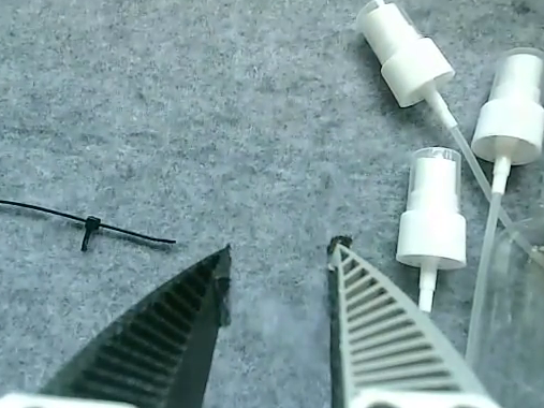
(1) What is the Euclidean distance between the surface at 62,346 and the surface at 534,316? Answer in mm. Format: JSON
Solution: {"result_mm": 172}
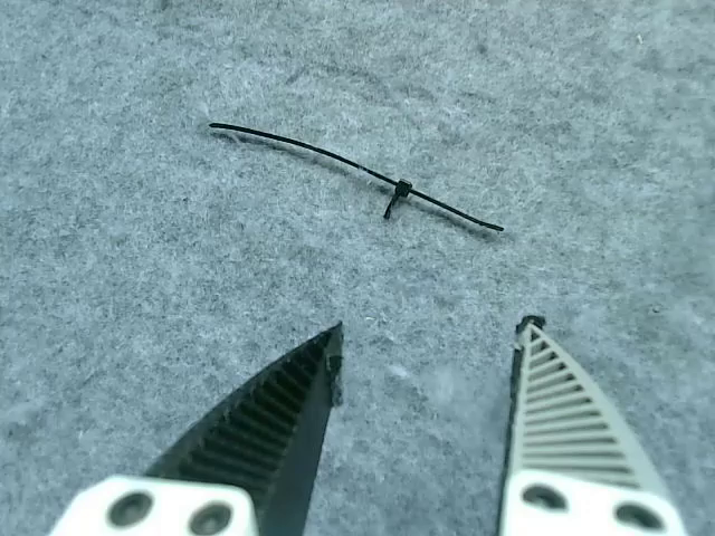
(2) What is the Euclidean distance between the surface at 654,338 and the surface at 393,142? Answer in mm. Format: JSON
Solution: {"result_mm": 101}
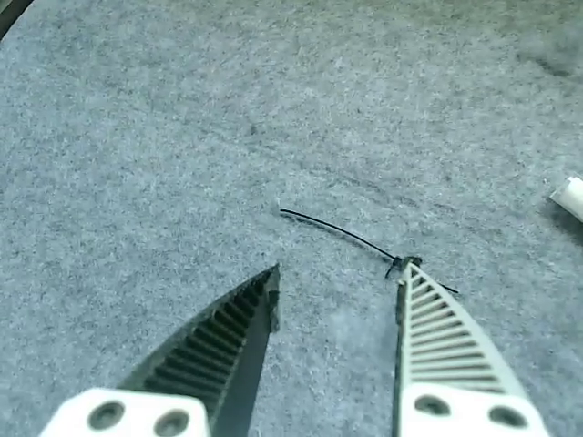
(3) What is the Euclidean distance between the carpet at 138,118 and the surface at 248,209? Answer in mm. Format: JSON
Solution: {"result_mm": 118}
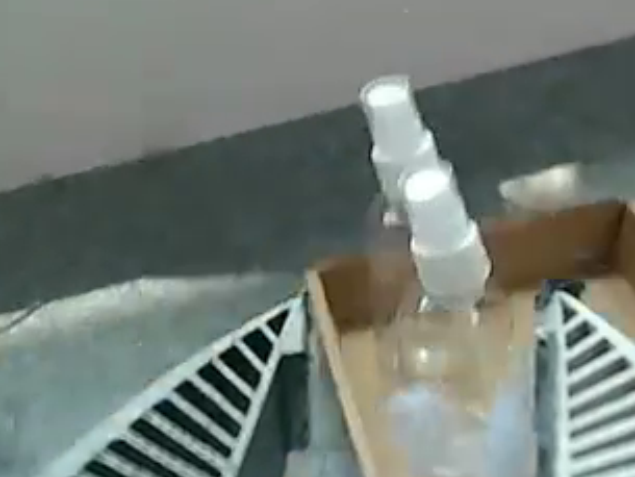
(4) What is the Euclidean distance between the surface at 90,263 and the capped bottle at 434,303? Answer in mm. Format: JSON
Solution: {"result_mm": 222}
